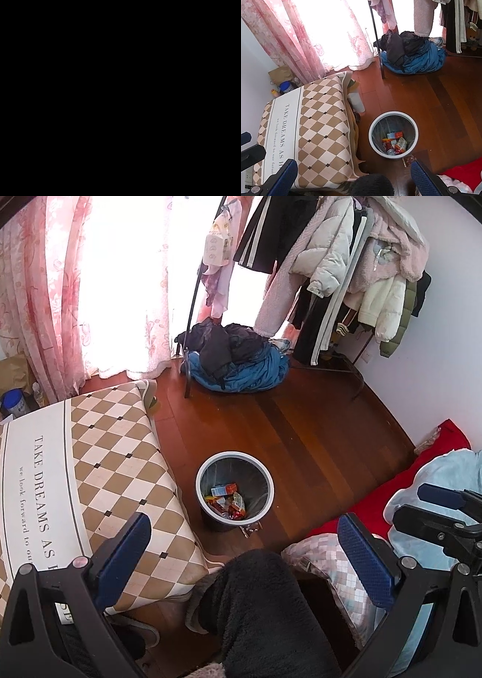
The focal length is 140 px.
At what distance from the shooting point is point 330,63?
142.7cm

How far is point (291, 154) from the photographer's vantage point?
50.8 centimetres

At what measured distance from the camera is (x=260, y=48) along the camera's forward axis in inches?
42.16

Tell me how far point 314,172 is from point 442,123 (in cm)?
89.2

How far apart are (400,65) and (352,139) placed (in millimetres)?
764

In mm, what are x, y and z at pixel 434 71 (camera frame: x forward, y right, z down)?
(1109, 668, -270)

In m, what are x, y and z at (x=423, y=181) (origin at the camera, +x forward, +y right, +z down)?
(0.081, 0.049, 0.060)

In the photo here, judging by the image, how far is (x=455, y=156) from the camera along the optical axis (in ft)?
2.274

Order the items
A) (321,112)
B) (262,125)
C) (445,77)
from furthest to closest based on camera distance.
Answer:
(445,77)
(262,125)
(321,112)

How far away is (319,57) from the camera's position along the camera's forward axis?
1281 millimetres

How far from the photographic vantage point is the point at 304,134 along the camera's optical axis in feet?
1.822

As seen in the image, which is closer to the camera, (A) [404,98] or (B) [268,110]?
(B) [268,110]

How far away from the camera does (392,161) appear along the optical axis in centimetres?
79.4

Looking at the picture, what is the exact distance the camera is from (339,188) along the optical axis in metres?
0.429

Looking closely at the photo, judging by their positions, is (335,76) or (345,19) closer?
(335,76)

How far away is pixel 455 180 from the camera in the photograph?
350 millimetres

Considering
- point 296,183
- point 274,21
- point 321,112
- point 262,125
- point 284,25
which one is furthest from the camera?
point 284,25

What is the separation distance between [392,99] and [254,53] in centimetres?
147.7

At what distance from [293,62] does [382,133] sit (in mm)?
959

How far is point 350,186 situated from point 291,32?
1.171 meters

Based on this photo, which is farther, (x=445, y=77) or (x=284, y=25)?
(x=445, y=77)

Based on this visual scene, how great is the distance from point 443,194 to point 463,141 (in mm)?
980

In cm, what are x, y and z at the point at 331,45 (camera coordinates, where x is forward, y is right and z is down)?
(123.8, -28.1, -52.2)
